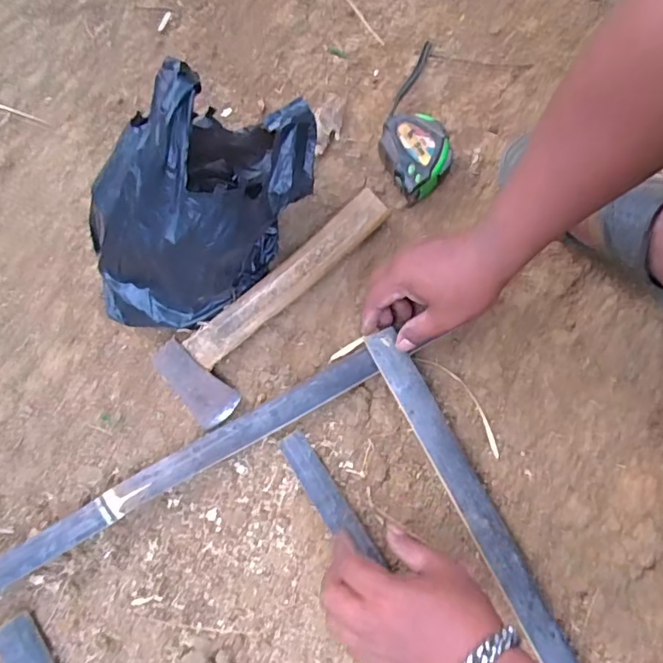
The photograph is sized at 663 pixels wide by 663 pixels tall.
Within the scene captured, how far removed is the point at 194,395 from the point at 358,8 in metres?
0.473

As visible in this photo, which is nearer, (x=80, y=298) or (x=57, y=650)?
(x=57, y=650)

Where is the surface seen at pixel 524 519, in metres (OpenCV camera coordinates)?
(0.176, 0.172, 0.487)

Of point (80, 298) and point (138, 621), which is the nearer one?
point (138, 621)

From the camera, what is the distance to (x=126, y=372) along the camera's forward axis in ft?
1.729

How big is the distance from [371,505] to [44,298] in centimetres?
38.5

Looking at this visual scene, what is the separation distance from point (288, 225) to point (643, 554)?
1.493 ft

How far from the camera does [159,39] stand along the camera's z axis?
0.604 metres

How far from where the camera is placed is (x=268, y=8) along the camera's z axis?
24.00 inches

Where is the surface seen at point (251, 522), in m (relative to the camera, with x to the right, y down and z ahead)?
(-0.074, 0.176, 0.494)

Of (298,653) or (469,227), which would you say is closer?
(298,653)

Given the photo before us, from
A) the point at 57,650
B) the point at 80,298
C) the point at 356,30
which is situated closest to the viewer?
the point at 57,650

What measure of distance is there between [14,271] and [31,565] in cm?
28.7

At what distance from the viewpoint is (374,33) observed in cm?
61.0

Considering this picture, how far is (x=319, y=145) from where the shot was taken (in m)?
0.566

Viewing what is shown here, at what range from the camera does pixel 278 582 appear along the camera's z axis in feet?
1.583

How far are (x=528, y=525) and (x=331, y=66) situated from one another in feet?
1.691

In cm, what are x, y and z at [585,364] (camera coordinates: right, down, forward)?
(24.4, 3.2, 51.4)

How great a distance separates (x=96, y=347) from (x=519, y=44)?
21.96 inches

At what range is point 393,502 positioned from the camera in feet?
1.621

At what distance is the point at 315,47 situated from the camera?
1.983 feet

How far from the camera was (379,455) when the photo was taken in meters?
0.505

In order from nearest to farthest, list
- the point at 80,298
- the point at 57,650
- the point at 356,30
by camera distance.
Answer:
the point at 57,650 < the point at 80,298 < the point at 356,30
